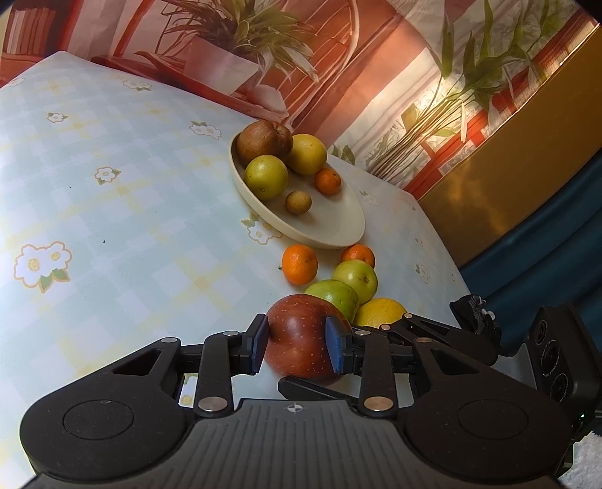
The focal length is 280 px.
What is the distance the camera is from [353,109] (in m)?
0.56

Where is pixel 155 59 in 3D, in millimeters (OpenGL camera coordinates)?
(-259, 362, -381)

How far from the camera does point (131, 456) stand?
38 millimetres

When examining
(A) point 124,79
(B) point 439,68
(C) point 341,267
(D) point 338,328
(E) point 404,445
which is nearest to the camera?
(E) point 404,445

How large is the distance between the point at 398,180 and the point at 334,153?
224mm

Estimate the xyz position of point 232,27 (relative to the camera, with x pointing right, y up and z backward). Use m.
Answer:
(-0.108, 0.395, -0.363)

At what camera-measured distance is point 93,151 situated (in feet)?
0.66

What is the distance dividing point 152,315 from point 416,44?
0.64 metres

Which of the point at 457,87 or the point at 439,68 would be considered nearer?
the point at 439,68

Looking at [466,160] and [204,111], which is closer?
[204,111]

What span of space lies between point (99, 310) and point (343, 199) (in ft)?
1.10

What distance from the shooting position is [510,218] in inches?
29.40

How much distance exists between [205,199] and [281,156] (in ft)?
0.33

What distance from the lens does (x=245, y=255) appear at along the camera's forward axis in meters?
0.25

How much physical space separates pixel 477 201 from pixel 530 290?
1.125 ft

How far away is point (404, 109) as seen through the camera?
0.57 metres

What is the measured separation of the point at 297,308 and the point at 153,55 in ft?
1.72

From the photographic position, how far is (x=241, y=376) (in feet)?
0.59

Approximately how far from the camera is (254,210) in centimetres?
26.9

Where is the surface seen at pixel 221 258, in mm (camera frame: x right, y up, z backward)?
(-61, -3, -229)

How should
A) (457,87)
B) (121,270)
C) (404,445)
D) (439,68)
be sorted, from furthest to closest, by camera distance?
(457,87) > (439,68) > (121,270) > (404,445)

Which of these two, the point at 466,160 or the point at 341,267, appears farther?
the point at 466,160

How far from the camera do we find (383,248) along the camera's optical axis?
412 millimetres
